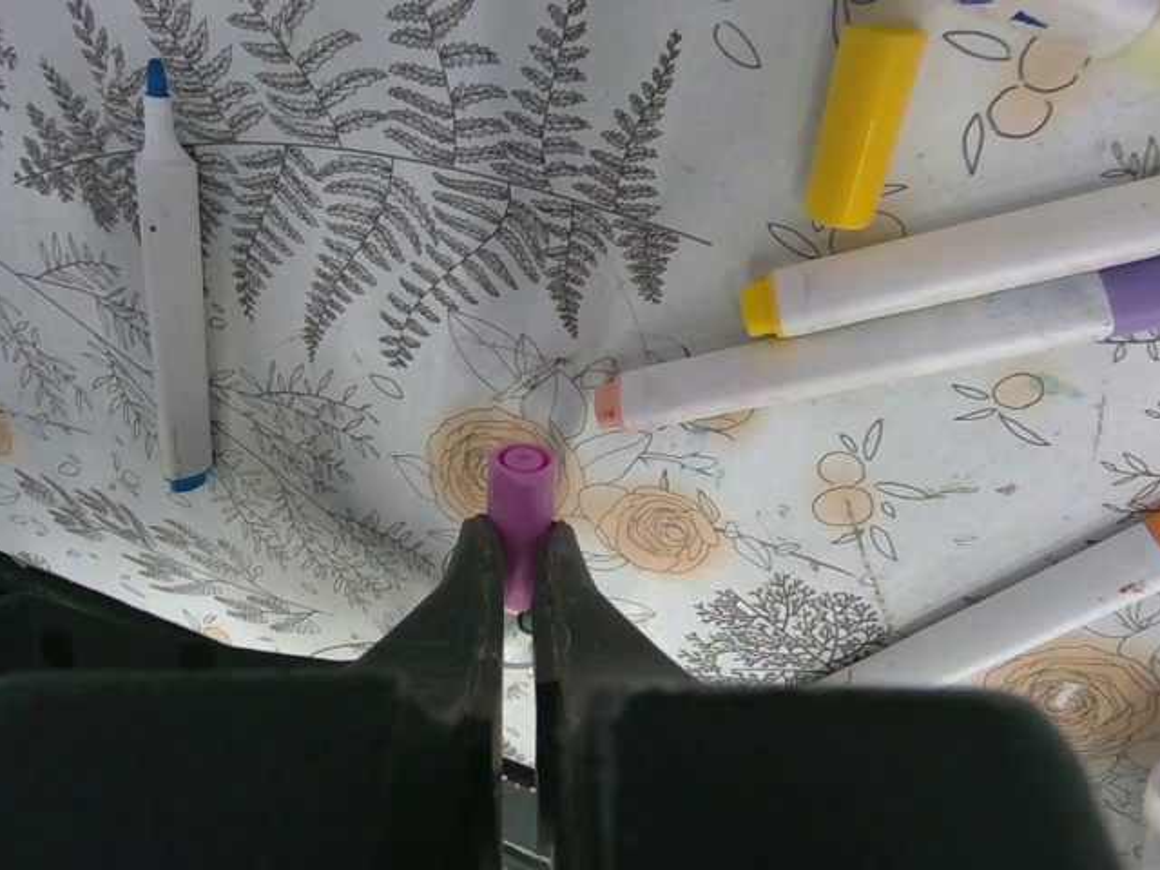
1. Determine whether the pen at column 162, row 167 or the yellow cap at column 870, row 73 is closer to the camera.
The yellow cap is the nearer one.
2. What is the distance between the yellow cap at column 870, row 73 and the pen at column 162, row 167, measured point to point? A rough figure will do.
Somewhere around 14 cm.
